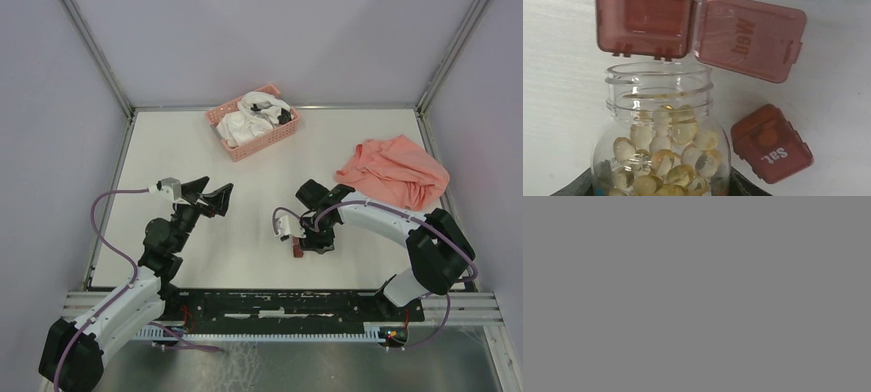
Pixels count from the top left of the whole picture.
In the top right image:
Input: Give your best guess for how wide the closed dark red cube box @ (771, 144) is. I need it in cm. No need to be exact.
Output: about 3 cm
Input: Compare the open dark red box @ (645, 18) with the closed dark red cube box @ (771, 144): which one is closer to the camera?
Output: the open dark red box
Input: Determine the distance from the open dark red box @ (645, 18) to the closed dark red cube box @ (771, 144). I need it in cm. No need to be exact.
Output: about 8 cm
